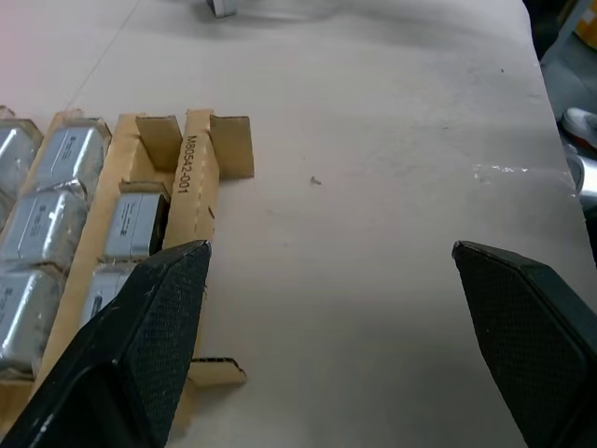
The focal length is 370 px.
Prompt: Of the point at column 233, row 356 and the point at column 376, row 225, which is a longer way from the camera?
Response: point at column 376, row 225

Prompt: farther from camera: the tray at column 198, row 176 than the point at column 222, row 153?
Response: no

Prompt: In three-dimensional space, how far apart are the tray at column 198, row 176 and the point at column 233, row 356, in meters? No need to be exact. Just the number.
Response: 0.10

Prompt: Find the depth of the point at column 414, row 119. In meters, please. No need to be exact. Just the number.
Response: 0.27

